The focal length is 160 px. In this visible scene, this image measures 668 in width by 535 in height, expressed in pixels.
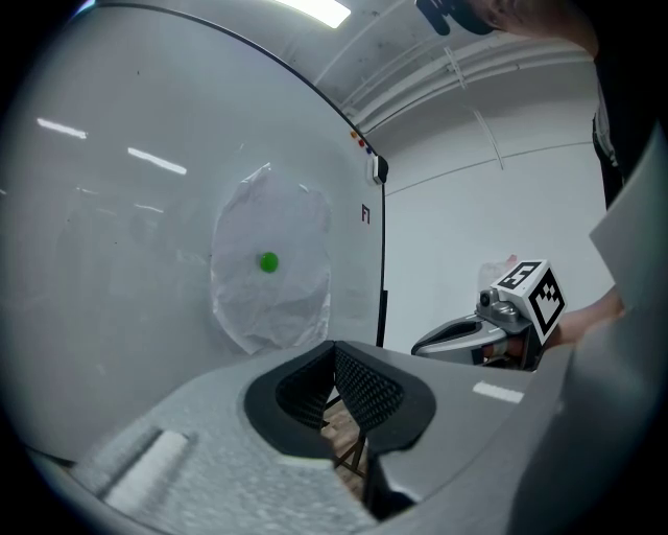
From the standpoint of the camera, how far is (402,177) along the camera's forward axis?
5.027 feet

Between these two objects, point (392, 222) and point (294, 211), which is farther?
point (392, 222)

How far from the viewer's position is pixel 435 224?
1232 millimetres

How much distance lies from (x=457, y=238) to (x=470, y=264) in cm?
23.5

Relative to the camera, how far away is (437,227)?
121.6 centimetres

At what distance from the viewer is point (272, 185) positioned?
233 millimetres

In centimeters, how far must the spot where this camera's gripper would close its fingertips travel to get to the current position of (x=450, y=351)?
12.1

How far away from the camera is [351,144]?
0.454 m

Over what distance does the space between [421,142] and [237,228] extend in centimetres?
210.4

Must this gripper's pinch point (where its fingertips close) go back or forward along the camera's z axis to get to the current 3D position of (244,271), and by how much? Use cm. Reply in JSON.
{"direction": "forward", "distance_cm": 10.5}

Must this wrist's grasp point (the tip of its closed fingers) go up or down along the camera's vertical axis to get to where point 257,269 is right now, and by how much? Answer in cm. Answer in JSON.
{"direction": "up", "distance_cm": 4.8}

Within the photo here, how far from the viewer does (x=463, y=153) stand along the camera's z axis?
3.424 feet

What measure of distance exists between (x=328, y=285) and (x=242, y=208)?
0.205 meters

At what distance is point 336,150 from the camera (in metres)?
0.393

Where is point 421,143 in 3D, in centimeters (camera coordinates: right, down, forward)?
(97.3, -137.5, 137.7)

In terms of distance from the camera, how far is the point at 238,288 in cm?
20.8

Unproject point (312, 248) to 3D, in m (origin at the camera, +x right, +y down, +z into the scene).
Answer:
(-0.043, -0.035, 0.308)

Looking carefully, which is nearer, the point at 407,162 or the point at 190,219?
the point at 190,219

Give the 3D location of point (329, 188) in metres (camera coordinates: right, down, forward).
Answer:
(-0.013, -0.191, 0.367)

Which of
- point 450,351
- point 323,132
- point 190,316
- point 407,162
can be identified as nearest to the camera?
point 450,351

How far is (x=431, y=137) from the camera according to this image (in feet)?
4.219

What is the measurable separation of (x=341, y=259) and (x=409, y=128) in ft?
7.329

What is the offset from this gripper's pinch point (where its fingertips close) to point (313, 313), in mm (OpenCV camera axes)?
(-48, 38, 181)

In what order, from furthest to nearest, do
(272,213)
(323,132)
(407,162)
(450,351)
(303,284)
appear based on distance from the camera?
1. (407,162)
2. (323,132)
3. (303,284)
4. (272,213)
5. (450,351)

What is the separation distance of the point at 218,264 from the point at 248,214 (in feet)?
0.279

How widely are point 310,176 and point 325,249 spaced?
16.7 centimetres

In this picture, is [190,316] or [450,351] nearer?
[450,351]
